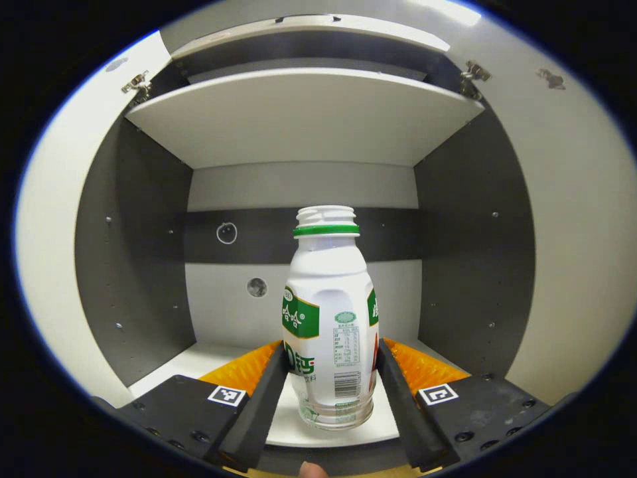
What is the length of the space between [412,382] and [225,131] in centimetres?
40.1

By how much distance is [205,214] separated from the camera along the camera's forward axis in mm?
394

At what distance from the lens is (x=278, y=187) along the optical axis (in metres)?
0.41

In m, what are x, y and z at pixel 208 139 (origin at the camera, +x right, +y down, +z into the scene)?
(-0.196, -0.196, 0.298)

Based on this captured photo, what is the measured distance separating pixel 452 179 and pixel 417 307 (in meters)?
0.30

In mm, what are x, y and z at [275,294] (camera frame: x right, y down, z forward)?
(-83, 120, 390)

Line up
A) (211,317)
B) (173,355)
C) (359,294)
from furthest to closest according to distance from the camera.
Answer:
(211,317) > (173,355) > (359,294)

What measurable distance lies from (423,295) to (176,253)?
1.695ft

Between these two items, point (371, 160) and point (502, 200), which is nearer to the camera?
point (502, 200)

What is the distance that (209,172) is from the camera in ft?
1.33

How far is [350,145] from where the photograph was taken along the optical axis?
14.03 inches

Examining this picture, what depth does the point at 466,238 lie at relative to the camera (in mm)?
265

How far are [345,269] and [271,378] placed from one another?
77 mm

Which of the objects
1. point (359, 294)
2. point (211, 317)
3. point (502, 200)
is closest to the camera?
point (359, 294)

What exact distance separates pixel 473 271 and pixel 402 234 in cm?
18.5

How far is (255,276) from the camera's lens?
0.39 meters

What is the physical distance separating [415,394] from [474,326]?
0.26 metres

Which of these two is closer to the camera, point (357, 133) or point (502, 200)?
point (502, 200)

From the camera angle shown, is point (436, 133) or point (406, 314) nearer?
point (436, 133)

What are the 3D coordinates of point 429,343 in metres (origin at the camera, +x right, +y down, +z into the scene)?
(0.222, 0.241, 0.338)

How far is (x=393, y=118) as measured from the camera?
260 mm

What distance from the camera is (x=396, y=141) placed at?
13.01 inches

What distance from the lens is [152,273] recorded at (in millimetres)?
275
